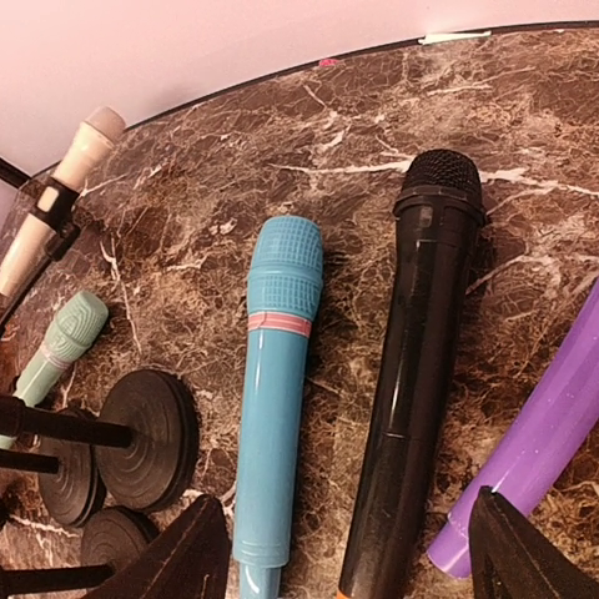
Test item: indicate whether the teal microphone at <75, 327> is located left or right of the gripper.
left
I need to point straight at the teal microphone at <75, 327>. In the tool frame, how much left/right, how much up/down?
243 mm left, 75 mm down
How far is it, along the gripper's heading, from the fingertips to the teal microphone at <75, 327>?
222 mm
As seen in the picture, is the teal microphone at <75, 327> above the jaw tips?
yes
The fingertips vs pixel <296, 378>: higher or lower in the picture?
lower
